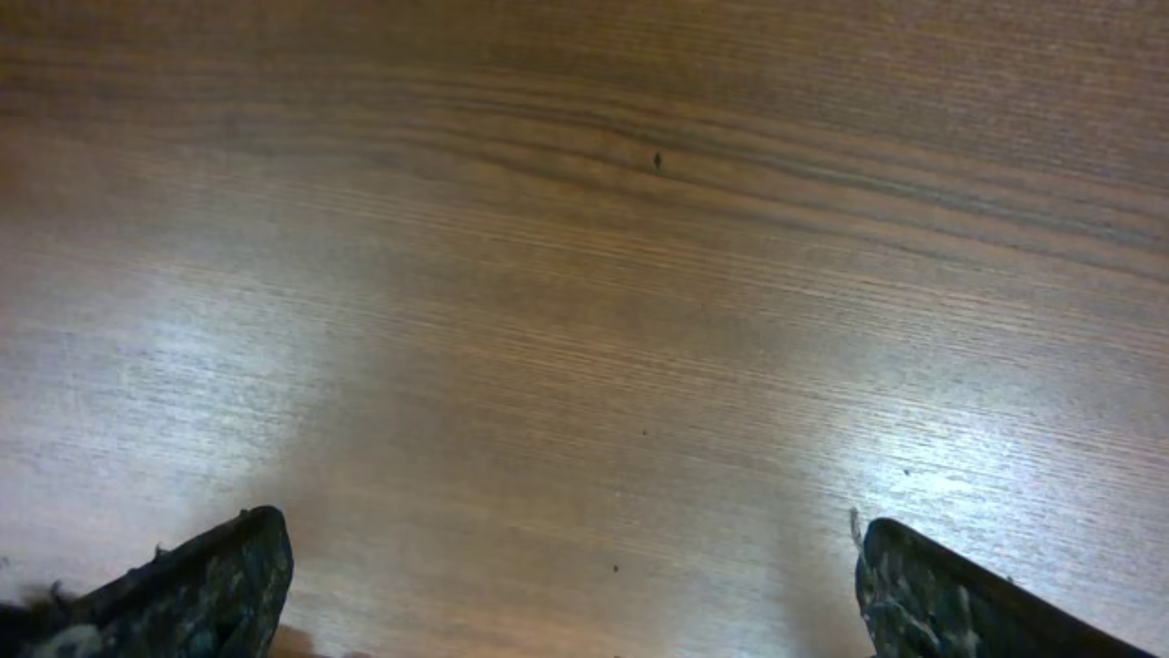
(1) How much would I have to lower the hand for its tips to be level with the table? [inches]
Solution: 6.4 inches.
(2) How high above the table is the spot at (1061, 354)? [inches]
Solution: 0.0 inches.
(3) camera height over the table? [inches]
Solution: 9.3 inches.
